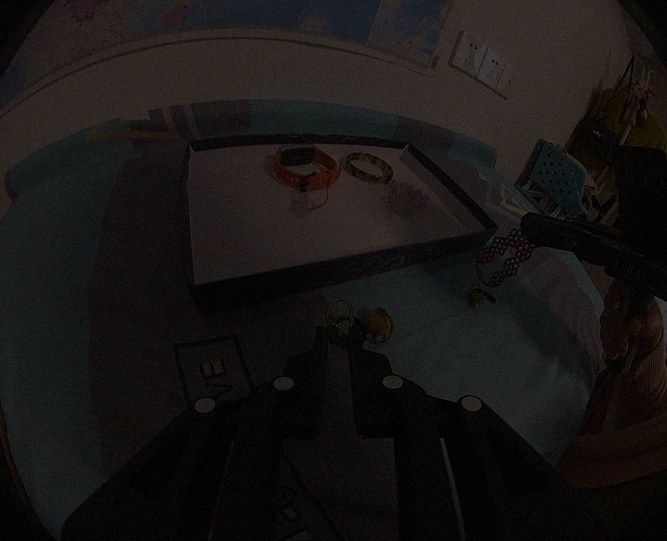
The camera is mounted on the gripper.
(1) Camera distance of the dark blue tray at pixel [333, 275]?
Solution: 166 millimeters
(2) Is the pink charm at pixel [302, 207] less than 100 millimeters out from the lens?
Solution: No
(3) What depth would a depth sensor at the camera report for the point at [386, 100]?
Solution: 366 millimeters
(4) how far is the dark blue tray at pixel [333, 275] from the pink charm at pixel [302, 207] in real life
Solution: 83 millimeters
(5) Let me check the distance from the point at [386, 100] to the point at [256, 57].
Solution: 230 millimeters
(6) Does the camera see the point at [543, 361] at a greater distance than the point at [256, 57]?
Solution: No
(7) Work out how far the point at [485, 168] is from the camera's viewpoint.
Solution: 483 millimeters
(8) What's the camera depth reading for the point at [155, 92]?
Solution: 211 millimeters
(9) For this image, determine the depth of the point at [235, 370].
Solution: 126 millimeters
